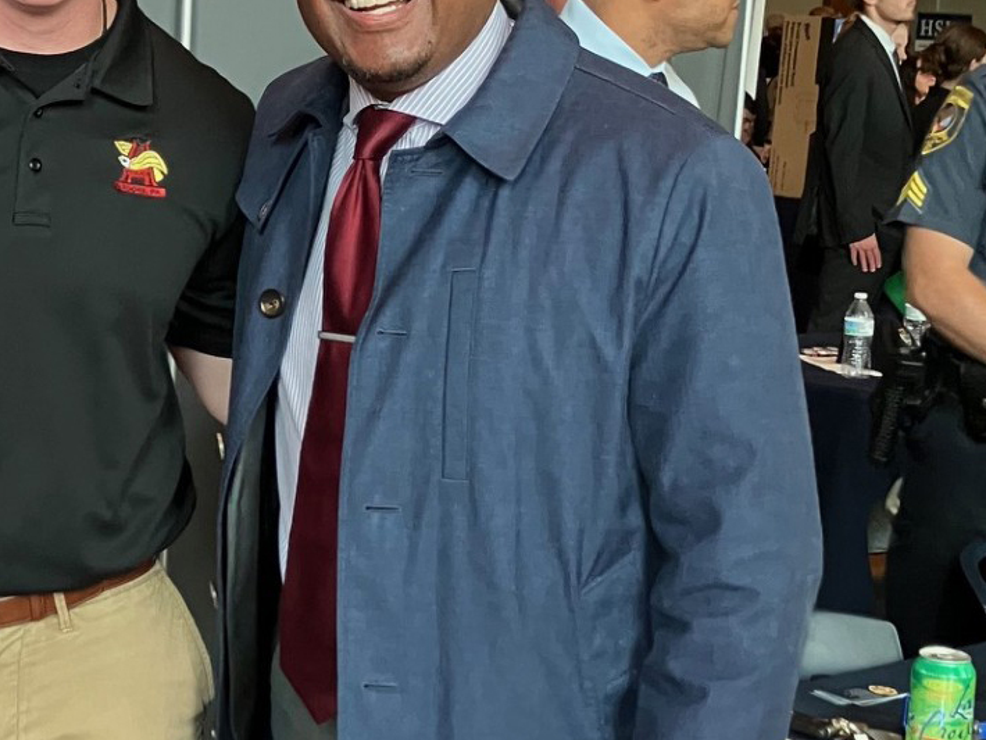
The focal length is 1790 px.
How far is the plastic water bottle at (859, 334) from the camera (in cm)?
429.7
